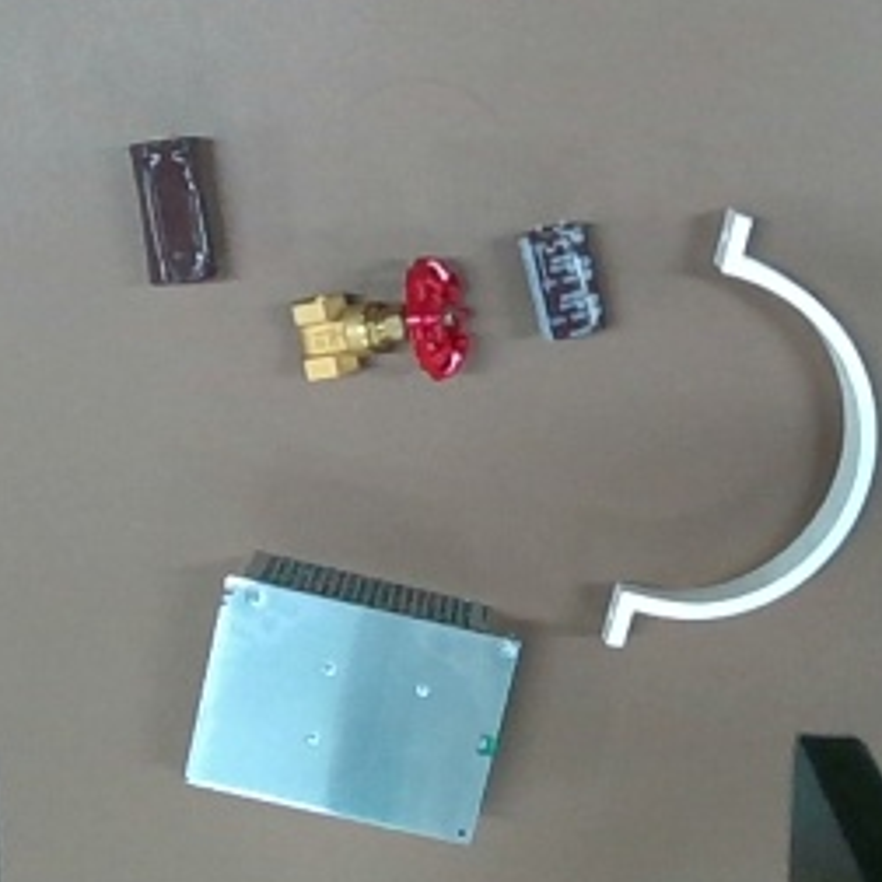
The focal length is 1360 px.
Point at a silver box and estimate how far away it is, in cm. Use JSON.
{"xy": [351, 694], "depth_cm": 58.7}
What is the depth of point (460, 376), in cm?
60.7
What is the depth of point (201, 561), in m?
0.619
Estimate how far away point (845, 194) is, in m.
0.596
